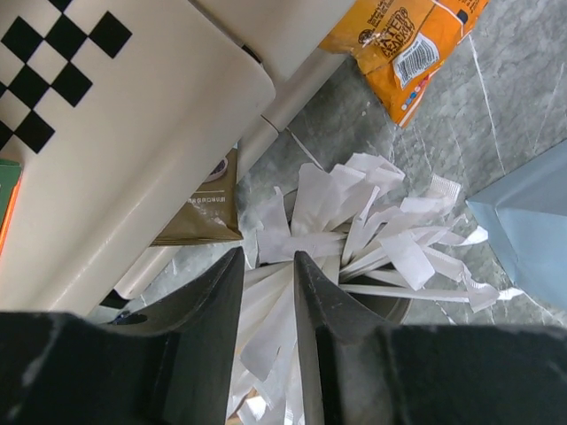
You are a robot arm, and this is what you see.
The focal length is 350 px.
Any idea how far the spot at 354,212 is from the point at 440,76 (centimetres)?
26.3 cm
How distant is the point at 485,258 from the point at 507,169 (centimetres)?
9.9 cm
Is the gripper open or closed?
Partly open.
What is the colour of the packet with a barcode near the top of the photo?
Orange.
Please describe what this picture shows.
A dark two-fingered gripper is positioned over a bundle of white, paper-like strips on a grey marbled surface, with an orange packet, a brown packet, a blue object and a pale object bearing a black checkered pattern nearby.
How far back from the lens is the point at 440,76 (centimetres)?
35.1 cm
